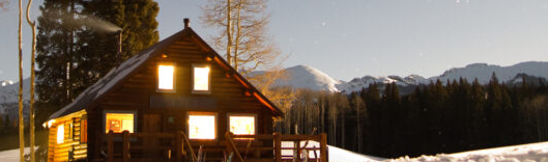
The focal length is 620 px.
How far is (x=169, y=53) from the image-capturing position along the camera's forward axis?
23511 mm

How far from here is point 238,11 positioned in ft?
107

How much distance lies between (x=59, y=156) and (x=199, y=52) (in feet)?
30.3

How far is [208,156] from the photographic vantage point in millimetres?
22437

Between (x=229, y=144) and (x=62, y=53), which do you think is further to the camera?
(x=62, y=53)

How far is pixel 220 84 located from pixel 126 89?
3.70m

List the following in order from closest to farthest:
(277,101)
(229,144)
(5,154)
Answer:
1. (229,144)
2. (277,101)
3. (5,154)

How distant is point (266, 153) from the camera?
25.1m

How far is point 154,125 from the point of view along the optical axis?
23.2 meters

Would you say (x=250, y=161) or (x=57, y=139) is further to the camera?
(x=57, y=139)

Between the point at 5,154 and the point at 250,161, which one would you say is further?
the point at 5,154

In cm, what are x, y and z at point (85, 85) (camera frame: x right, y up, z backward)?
(-1129, -28, -3672)

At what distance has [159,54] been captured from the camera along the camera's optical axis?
2305 cm

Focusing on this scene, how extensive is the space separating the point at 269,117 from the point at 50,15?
1979 cm

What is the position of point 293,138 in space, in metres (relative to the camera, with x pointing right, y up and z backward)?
(0.65, -1.90, -20.48)

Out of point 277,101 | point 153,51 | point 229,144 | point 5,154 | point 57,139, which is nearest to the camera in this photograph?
point 229,144

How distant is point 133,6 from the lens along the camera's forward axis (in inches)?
1471

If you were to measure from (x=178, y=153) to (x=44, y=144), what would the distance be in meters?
23.4

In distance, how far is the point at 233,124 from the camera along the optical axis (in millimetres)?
24480

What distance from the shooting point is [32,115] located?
3257 cm

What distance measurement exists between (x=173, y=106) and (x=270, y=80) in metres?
10.2

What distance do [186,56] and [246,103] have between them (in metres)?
3.04

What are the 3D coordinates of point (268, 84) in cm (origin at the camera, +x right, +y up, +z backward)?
(-29, -19, -3313)
